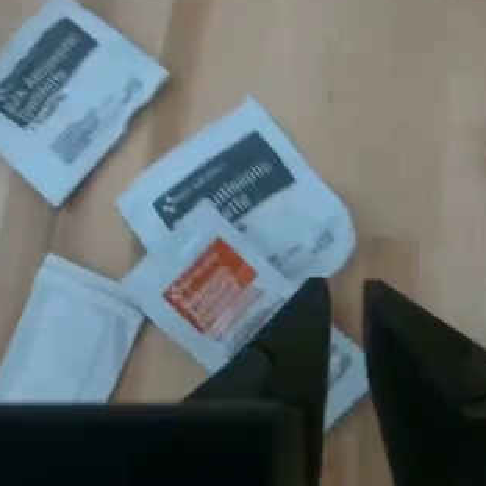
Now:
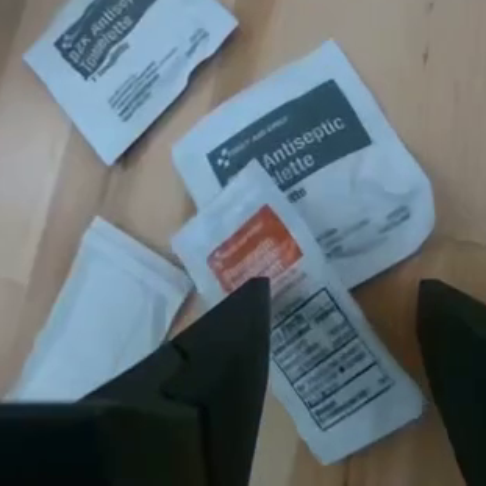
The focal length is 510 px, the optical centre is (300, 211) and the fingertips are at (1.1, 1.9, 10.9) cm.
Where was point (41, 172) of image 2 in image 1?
out of view
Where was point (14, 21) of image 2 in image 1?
out of view
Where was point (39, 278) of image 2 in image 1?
out of view
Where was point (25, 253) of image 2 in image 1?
out of view
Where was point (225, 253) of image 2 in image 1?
[184, 285]
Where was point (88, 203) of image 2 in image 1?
[36, 244]
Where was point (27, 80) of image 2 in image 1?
out of view
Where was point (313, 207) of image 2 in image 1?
[255, 237]
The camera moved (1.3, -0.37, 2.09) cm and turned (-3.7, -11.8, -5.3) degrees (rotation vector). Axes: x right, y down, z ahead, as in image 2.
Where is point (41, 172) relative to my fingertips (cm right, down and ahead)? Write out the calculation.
Same point in image 1: out of view, so can't triangulate
Depth ≈ 14.6 cm
Right of the camera = (x − centre x) × depth ÷ focal length = (41 − 300) × 14.6 ÷ 510 = -7.4 cm
Down from the camera = (y − centre y) × depth ÷ focal length = (172 − 211) × 14.6 ÷ 510 = -1.1 cm
Offset = (right, down, depth) − fingertips = (-7.4, -1.1, 14.6) − (1.1, 1.9, 10.9) = (-8.5, -3.0, 3.7) cm
Is that point where the fingertips would close? no
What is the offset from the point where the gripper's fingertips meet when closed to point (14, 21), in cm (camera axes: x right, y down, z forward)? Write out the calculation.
Same point in image 1: out of view, so can't triangulate
Depth ≈ 15.9 cm
Right of the camera = (x − centre x) × depth ÷ focal length = (14 − 300) × 15.9 ÷ 510 = -8.9 cm
Down from the camera = (y − centre y) × depth ÷ focal length = (21 − 211) × 15.9 ÷ 510 = -5.9 cm
Offset = (right, down, depth) − fingertips = (-8.9, -5.9, 15.9) − (1.1, 1.9, 10.9) = (-10.0, -7.8, 5.0) cm
Is that point where the fingertips would close? no
